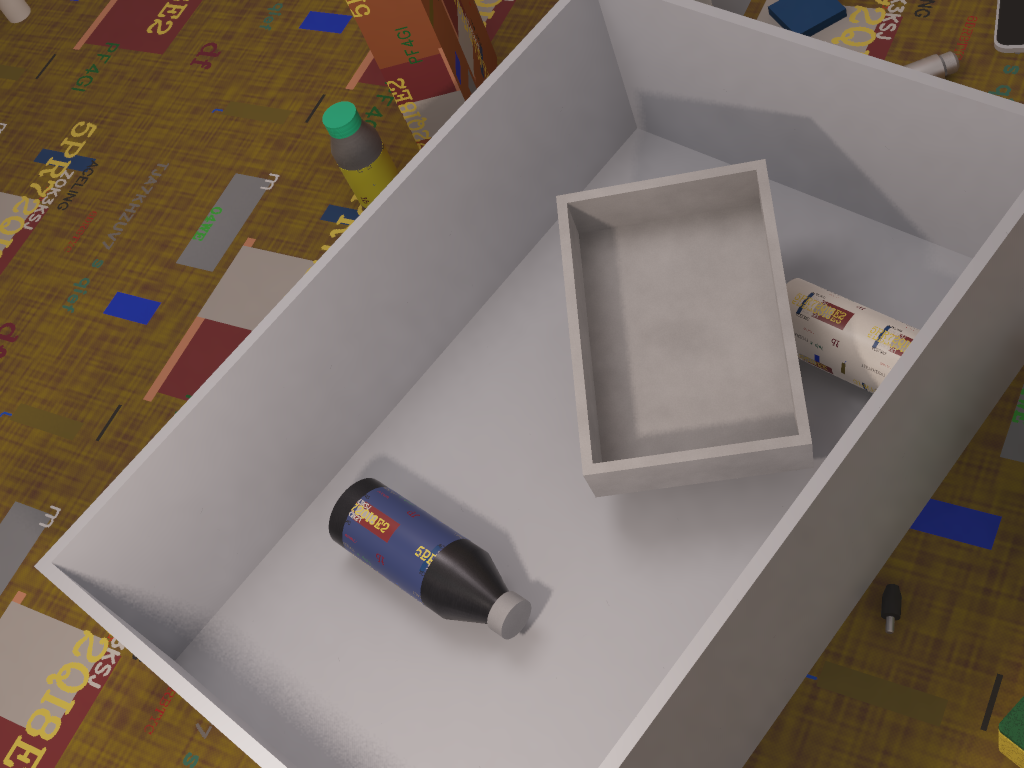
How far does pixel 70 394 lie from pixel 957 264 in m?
0.752

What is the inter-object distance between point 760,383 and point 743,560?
0.406 ft

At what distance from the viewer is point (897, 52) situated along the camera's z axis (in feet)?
3.750

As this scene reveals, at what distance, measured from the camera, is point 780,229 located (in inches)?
42.19

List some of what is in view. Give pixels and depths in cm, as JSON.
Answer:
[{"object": "bottle", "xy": [425, 558], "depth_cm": 93.4}, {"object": "plug", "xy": [891, 606], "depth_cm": 86.8}]

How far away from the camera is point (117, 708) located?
39.65 inches

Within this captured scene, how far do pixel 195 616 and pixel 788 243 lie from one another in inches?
21.03

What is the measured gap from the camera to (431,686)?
940mm

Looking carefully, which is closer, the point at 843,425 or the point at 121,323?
the point at 843,425

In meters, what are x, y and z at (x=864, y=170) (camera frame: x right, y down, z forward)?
(0.261, -0.158, 1.008)

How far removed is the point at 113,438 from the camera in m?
1.157

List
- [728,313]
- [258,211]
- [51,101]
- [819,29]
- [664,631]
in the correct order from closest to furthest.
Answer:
1. [664,631]
2. [728,313]
3. [819,29]
4. [258,211]
5. [51,101]

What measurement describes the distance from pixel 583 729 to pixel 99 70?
935 mm

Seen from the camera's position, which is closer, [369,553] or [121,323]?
[369,553]

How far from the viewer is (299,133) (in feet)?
4.284

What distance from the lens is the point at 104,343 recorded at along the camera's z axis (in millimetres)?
1224

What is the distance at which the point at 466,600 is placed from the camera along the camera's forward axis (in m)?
0.919

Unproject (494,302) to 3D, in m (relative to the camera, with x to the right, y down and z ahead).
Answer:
(-0.014, -0.067, 1.115)
